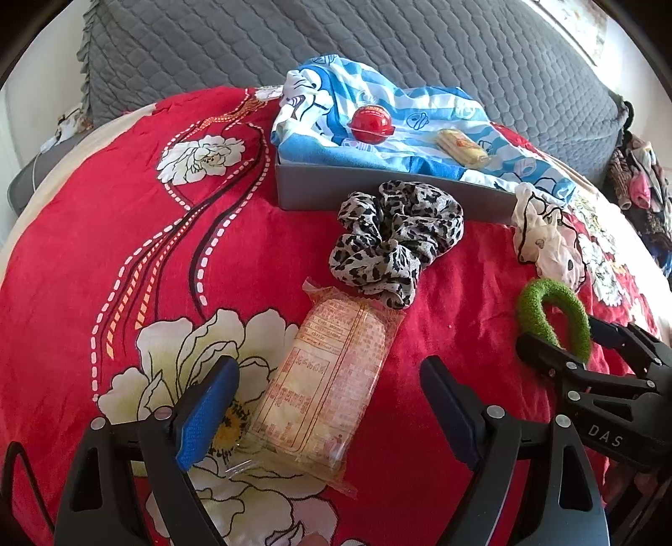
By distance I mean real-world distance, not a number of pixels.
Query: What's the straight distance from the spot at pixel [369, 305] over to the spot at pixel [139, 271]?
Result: 13.7cm
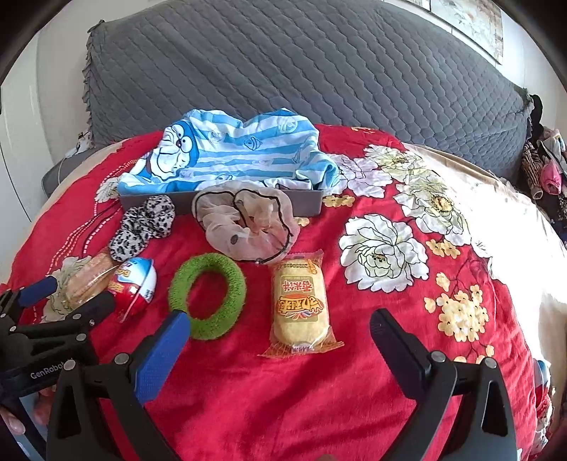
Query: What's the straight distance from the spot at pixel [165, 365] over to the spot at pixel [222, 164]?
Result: 35.6cm
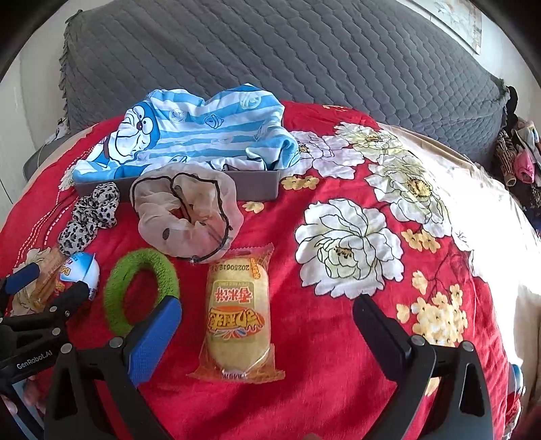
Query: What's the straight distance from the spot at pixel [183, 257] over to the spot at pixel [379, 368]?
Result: 16.6cm
